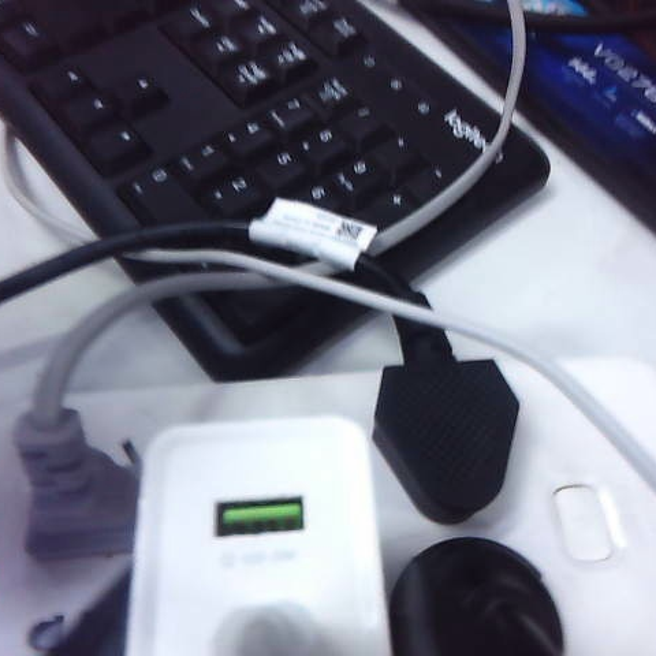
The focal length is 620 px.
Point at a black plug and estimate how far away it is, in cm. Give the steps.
Pixel: (446, 413)
Edge pixels: (425, 513), (457, 361)
Size in pixels = sqrt((457 - 425)^2 + (513 - 361)^2) = 155 px
Real size ≈ 3.7 cm
Depth = focal length * real size / size in pixels = 620 * 3.7 / 155 = 14.8 cm
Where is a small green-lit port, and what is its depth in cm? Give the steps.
Pixel: (239, 518)
Edge pixels: (218, 519), (302, 514)
Size in pixels = sqrt((302 - 218)^2 + (519 - 514)^2) = 84 px
Real size ≈ 1.1 cm
Depth = focal length * real size / size in pixels = 620 * 1.1 / 84 = 8.1 cm
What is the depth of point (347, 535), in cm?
8.3
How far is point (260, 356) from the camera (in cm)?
18.7
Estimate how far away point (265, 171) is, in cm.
21.5
